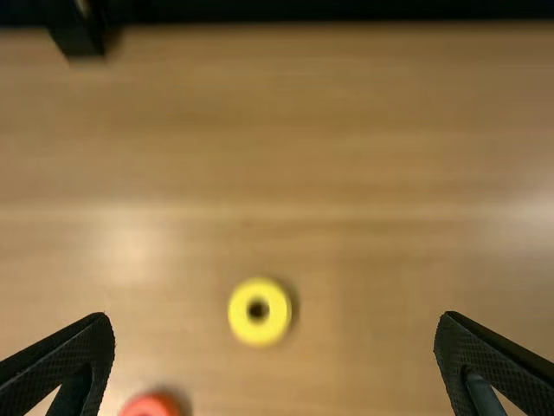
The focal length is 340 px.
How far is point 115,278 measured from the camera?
0.932 feet

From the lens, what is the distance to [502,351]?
6.8 cm

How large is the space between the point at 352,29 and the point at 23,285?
0.42 meters

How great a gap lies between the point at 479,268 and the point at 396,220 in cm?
7.6

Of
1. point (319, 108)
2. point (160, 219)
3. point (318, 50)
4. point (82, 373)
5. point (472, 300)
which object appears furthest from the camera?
point (318, 50)

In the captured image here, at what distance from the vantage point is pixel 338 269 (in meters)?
0.28

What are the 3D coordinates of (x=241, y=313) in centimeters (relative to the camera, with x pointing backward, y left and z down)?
(-25.0, 2.2, 7.7)

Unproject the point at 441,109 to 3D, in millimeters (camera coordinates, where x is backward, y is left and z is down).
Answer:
(-339, -173, -102)

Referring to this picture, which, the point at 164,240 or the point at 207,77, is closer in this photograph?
the point at 164,240

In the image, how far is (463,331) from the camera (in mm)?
80

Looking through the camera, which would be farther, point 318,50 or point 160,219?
point 318,50

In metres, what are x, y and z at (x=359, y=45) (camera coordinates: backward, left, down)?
(-0.377, -0.100, -0.186)

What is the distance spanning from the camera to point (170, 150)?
1.089 ft

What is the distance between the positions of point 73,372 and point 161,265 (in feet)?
0.70

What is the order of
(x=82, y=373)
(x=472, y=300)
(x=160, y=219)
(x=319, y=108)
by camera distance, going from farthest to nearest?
(x=319, y=108), (x=160, y=219), (x=472, y=300), (x=82, y=373)

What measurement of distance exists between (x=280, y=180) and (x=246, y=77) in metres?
0.13

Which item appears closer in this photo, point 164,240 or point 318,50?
point 164,240

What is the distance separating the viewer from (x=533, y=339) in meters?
0.25

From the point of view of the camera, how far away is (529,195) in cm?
30.0

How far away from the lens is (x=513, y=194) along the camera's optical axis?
0.30 metres

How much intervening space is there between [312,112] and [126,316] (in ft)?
0.84

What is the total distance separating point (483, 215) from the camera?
11.57 inches

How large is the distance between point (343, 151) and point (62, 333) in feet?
0.94
